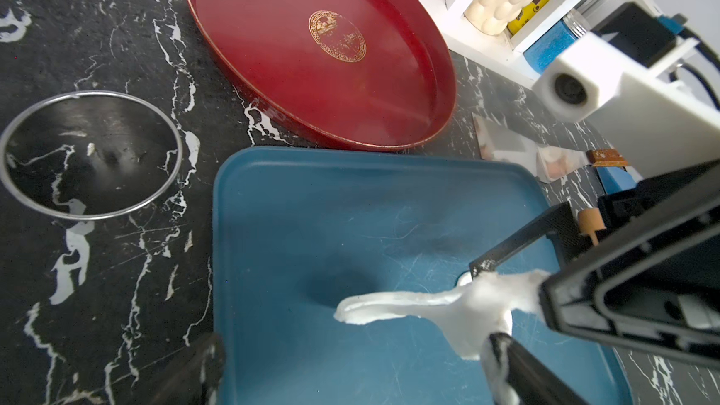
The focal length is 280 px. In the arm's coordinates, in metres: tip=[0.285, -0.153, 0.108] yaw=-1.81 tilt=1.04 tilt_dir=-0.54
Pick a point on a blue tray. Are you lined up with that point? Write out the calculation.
Blue tray: pixel (333, 224)
Going straight down, the gripper lands at: (284, 348)
Error right in the image ≈ 0.028 m
Error up in the image ≈ 0.081 m
Image right, in the arm's axes = (cos(yaw), sin(yaw)) = (cos(-1.81), sin(-1.81)) = (-0.237, -0.972)
Image up, in the arm's axes = (-sin(yaw), cos(yaw)) = (0.972, -0.237)
Move = error right × image right + error up × image up = 0.028 × (-0.237, -0.972) + 0.081 × (0.972, -0.237) = (0.072, -0.046) m
Target = tip + move = (0.285, -0.153) + (0.072, -0.046) = (0.357, -0.199) m
Distance to move = √(0.072² + (-0.046)²) = 0.085 m
Lined up (within 0.02 m)? 0.085 ≥ 0.02, so no
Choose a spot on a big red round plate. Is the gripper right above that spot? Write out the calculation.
Big red round plate: pixel (328, 45)
Going straight down, the gripper lands at: (284, 348)
Error right in the image ≈ 0.013 m
Error up in the image ≈ 0.273 m
Image right, in the arm's axes = (cos(yaw), sin(yaw)) = (cos(-1.81), sin(-1.81)) = (-0.237, -0.972)
Image up, in the arm's axes = (-sin(yaw), cos(yaw)) = (0.972, -0.237)
Move = error right × image right + error up × image up = 0.013 × (-0.237, -0.972) + 0.273 × (0.972, -0.237) = (0.262, -0.077) m
Target = tip + move = (0.285, -0.153) + (0.262, -0.077) = (0.547, -0.230) m
Distance to move = √(0.262² + (-0.077)²) = 0.273 m
Lined up (within 0.02 m)? 0.273 ≥ 0.02, so no
